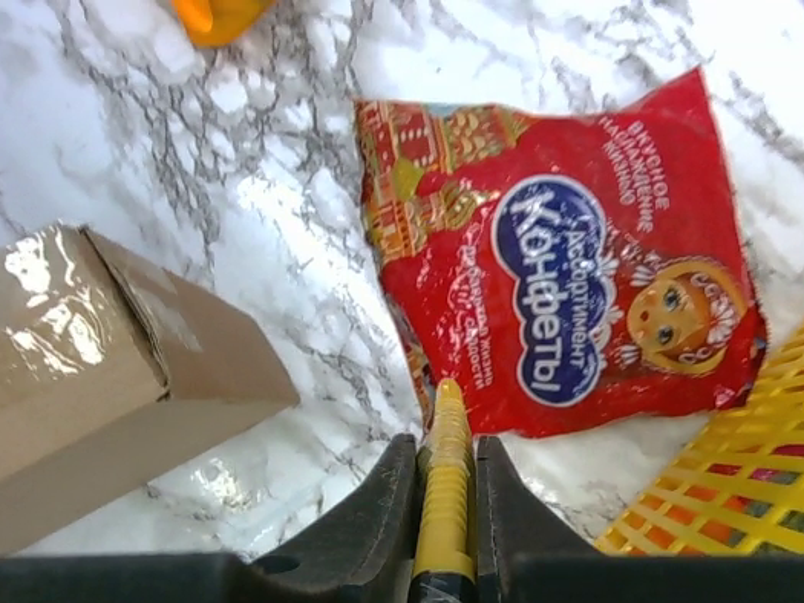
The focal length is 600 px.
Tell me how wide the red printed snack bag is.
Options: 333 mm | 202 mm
202 mm
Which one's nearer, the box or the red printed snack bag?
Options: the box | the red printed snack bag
the box
